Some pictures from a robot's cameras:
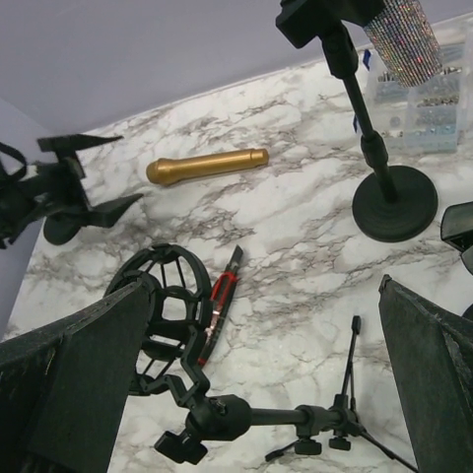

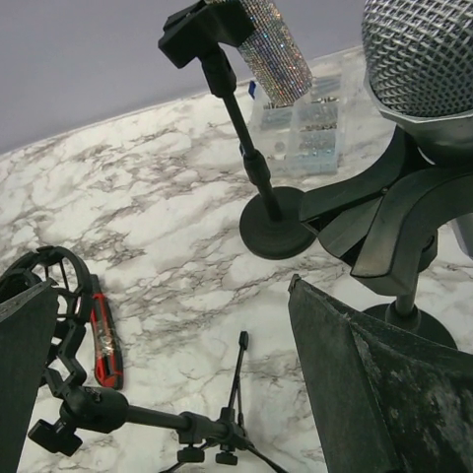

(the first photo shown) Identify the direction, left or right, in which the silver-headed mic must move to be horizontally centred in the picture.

left

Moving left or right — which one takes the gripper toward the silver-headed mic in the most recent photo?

right

